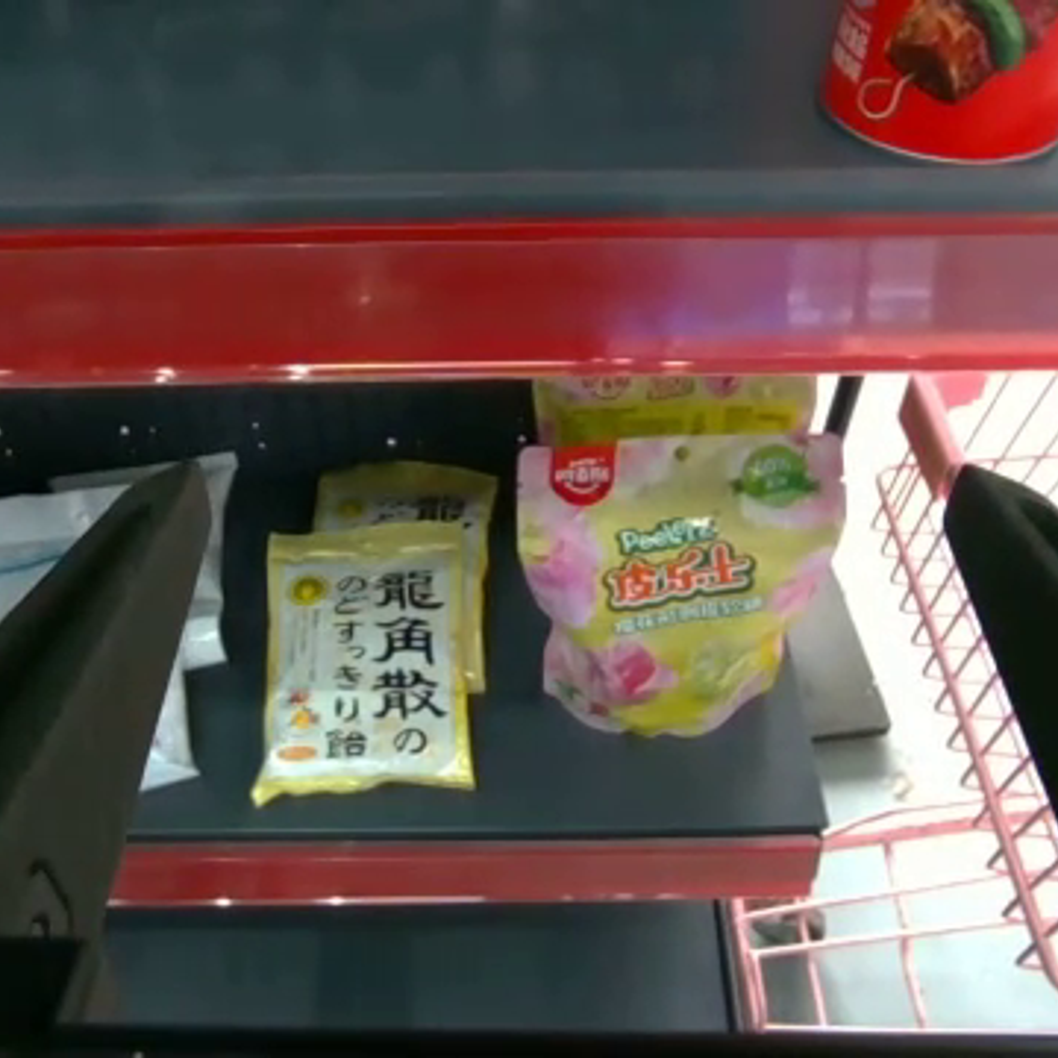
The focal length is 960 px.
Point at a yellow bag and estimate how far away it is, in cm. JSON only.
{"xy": [368, 709], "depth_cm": 61.5}
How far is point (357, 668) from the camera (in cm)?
63.3
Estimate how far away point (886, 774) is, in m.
1.19
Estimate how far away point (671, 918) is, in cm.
95.7
